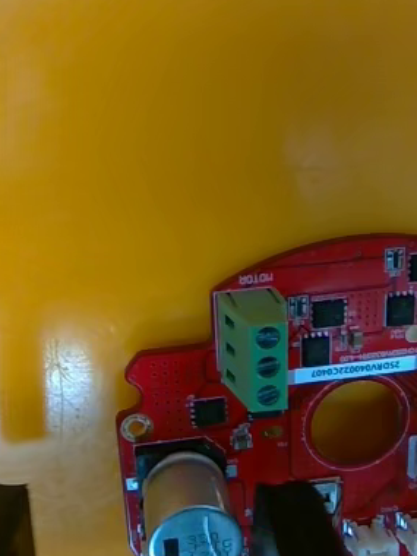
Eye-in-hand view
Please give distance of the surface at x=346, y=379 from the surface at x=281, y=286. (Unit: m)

0.023 m

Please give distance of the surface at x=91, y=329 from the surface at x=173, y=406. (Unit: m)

0.021 m

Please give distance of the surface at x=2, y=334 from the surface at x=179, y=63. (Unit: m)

0.057 m

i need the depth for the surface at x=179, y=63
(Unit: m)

0.086 m

